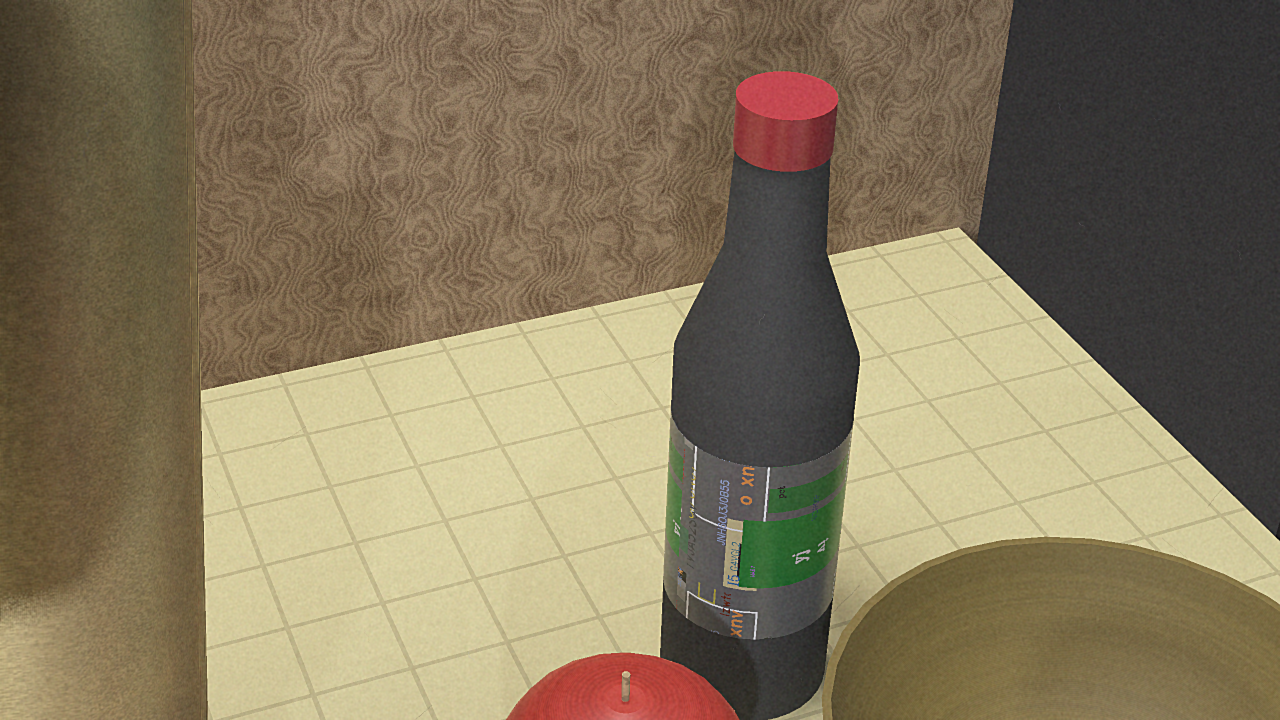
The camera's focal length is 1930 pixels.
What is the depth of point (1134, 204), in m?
2.339
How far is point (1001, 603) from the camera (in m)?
0.681
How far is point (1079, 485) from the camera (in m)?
0.787
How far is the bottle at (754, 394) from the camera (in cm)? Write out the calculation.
Real span ≈ 5.8 cm
Opposite edges: (672, 390), (855, 400)
Span in the image = sqrt((855 - 672)^2 + (400 - 390)^2) = 183 px
Depth = focal length * real span / span in the image = 1930 * 5.8 / 183 = 61.2 cm
